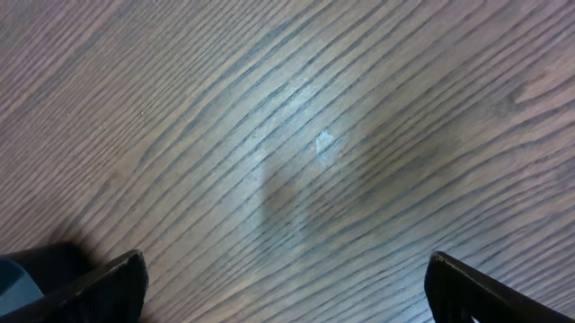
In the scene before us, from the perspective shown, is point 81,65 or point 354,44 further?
point 81,65

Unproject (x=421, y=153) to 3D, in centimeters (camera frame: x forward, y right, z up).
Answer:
(17.4, 8.2, 0.4)

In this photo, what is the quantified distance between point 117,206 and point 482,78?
256 millimetres

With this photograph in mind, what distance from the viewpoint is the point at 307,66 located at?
18.1cm

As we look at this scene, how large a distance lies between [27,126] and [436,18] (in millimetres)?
296

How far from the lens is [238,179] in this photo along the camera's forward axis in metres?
0.196

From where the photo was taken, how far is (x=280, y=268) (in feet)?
0.648

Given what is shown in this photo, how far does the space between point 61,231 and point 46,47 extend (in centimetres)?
14.1

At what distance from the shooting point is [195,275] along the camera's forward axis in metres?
0.210

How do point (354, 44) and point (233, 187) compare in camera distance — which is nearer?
point (354, 44)

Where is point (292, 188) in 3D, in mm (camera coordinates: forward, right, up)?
(190, 5, -19)

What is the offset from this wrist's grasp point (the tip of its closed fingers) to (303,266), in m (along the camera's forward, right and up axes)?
(0.100, 0.012, -0.037)

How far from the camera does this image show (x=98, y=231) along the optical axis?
221 mm

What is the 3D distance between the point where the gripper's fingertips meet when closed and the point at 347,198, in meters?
0.099

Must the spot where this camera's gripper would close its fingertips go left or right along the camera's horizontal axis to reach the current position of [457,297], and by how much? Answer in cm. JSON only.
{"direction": "right", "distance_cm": 4.7}

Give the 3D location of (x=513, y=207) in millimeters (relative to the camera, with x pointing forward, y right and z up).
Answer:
(168, 133, -28)

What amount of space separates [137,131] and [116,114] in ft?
0.068

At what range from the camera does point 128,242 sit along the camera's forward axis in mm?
217

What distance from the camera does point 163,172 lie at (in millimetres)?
206

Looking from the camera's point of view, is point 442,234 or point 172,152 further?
point 172,152

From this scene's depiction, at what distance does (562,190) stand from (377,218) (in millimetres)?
102

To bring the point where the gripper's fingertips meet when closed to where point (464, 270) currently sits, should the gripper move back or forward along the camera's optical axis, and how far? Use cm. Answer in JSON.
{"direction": "back", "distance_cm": 1.8}

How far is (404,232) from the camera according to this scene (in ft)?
0.592

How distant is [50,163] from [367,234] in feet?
0.789

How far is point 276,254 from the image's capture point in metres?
0.197
